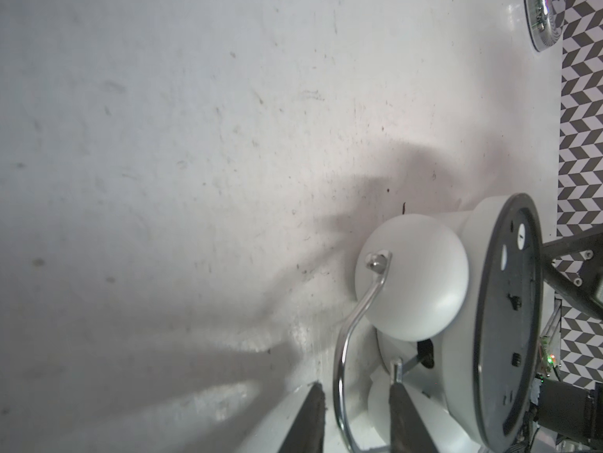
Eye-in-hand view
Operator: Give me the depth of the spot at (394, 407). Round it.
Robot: It's 3 in away.
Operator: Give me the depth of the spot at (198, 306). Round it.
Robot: It's 3 in away.
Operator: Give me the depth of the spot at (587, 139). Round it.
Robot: It's 19 in away.
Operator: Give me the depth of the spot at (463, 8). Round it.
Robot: It's 8 in away.
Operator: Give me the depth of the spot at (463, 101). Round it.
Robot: It's 8 in away.
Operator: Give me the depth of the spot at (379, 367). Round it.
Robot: It's 5 in away.
